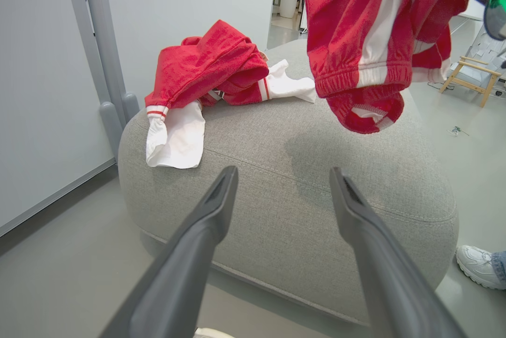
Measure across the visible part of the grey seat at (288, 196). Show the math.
Actual span ~ 34.1 cm
Edges: (282, 99), (295, 300)
Span in pixels = sqrt((295 - 282)**2 + (300 - 99)**2) = 201 px
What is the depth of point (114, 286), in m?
0.437
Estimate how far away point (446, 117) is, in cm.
193.7
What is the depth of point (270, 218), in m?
0.303
